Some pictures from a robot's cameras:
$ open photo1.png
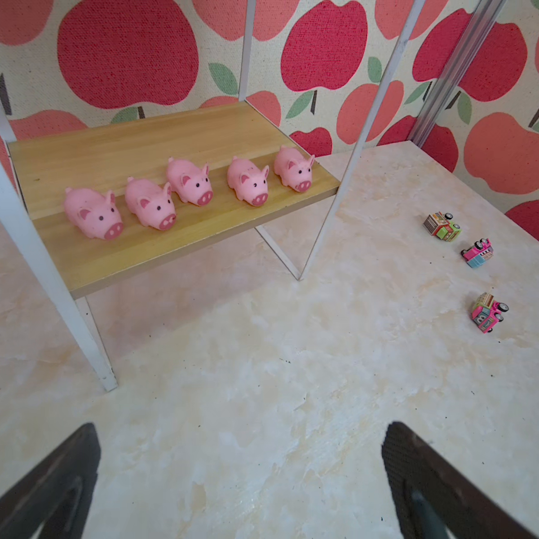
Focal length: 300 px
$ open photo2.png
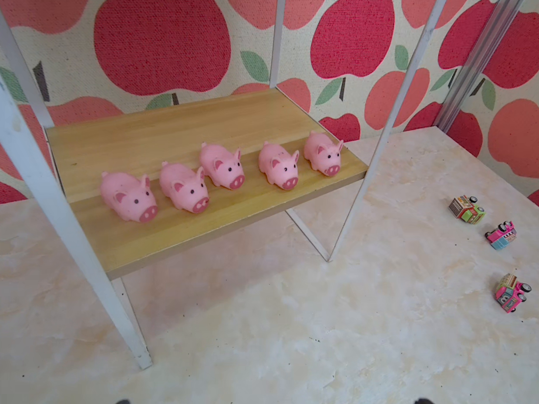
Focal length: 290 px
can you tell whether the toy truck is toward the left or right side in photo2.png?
Right
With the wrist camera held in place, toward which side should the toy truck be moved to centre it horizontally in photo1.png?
Left
